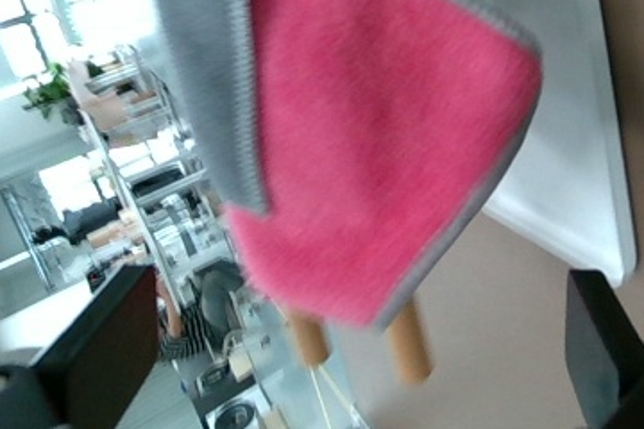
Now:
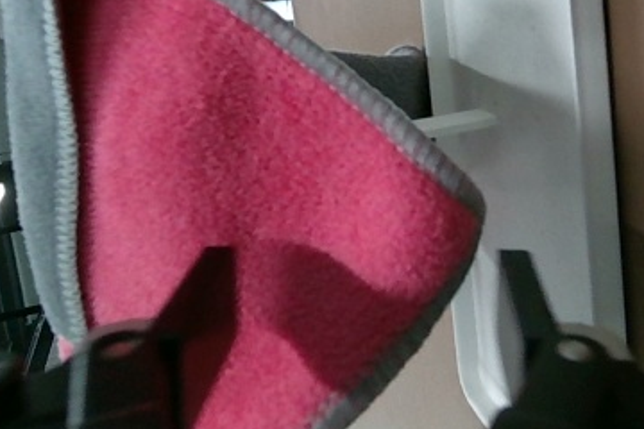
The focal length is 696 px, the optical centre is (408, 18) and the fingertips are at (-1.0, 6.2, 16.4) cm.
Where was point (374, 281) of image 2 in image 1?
[487, 113]
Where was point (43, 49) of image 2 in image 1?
[226, 5]
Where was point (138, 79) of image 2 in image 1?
[302, 14]
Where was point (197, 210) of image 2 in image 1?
[354, 94]
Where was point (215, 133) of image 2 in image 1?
[362, 40]
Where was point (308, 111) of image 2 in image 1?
[425, 14]
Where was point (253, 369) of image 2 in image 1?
[406, 188]
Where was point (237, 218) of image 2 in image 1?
[381, 94]
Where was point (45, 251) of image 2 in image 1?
[229, 149]
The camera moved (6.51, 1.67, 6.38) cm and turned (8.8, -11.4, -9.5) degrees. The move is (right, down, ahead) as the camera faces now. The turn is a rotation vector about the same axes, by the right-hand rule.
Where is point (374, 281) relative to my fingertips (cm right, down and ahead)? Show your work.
In image 1: (487, 113)
Lens distortion: small
With the camera's turn undone = (487, 113) rotated by (-8.8, 11.4, 9.5) degrees = (610, 256)
Disparity in x = 610 − 374 = 236 px
Pixels from centre = 610 − 408 = 202 px
Depth = (focal length × move right − pixels from centre × move ahead) ÷ disparity = (696 × 6.51 − 202 × 6.38) ÷ 236 = (4530.96 − 1288.76) ÷ 236 = 3242.2 ÷ 236 = 13.7 cm
Right of the camera = (x − centre x) × depth ÷ focal length = (374 − 408) × 13.7 ÷ 696 = -0.7 cm
Down from the camera = (y − centre y) × depth ÷ focal length = (281 − 18) × 13.7 ÷ 696 = 5.2 cm
From the fingertips = (right, down, depth) − fingertips = (-0.7, 5.2, 13.7) − (-1.0, 6.2, 16.4) = (0.3, -1.0, -2.7) cm
Is that point where the fingertips would close? maybe
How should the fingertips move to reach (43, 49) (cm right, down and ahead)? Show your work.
In image 1: (226, 5)
Lens distortion: small
With the camera's turn undone = (226, 5) rotated by (-8.8, 11.4, 9.5) degrees = (363, 93)
Disparity in x = 363 − 43 = 320 px
Pixels from centre = 363 − 408 = -45 px
Depth = (focal length × move right − pixels from centre × move ahead) ÷ disparity = (696 × 6.51 − (-45) × 6.38) ÷ 320 = (4530.96 − (-287.1)) ÷ 320 = 4818.06 ÷ 320 = 15.1 cm
Right of the camera = (x − centre x) × depth ÷ focal length = (43 − 408) × 15.1 ÷ 696 = -7.9 cm
Down from the camera = (y − centre y) × depth ÷ focal length = (49 − 18) × 15.1 ÷ 696 = 0.7 cm
From the fingertips = (right, down, depth) − fingertips = (-7.9, 0.7, 15.1) − (-1.0, 6.2, 16.4) = (-6.9, -5.5, -1.3) cm
Is that point where the fingertips would close? no
